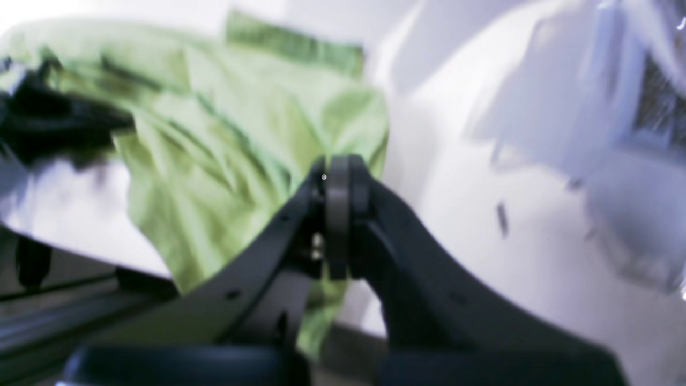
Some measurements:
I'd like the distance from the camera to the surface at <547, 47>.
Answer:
0.218 meters
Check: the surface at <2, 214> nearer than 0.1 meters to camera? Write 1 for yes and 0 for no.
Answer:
0
